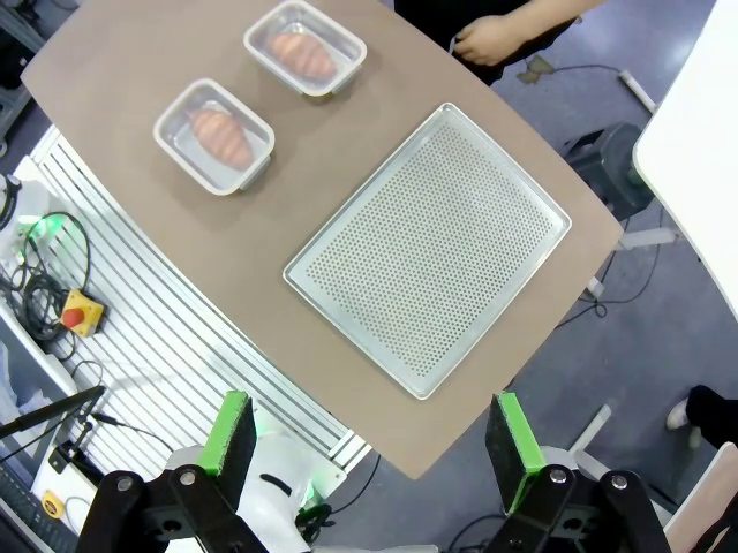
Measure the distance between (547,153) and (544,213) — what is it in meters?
0.112

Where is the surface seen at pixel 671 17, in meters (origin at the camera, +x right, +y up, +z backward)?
(1.852, 1.642, -1.673)

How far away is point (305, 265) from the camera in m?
0.651

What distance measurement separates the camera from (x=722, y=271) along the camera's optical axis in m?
0.708

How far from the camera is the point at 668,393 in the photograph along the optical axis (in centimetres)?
161.7

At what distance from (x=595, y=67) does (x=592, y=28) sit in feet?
0.833

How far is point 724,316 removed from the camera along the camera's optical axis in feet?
5.390

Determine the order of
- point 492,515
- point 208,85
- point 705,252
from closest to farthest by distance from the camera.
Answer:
1. point 208,85
2. point 705,252
3. point 492,515

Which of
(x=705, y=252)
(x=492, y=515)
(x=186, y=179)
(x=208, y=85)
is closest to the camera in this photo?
(x=208, y=85)

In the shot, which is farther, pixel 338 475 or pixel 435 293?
pixel 338 475

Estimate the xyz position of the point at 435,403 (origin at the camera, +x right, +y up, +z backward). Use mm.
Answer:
(108, -196, -665)

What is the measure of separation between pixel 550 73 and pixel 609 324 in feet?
3.769

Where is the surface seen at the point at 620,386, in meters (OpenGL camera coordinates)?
(1.123, -0.454, -1.598)

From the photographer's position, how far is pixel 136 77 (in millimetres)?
632

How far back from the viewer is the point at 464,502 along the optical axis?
5.154 ft

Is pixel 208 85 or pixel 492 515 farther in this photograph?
pixel 492 515

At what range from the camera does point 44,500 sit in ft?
2.314

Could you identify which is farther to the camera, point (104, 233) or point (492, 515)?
point (492, 515)

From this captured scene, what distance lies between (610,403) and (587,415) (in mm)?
130

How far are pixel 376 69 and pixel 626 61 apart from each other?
179.6 centimetres

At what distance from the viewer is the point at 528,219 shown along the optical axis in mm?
674

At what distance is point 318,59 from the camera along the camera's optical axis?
2.145 feet

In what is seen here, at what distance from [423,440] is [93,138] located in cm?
81.0
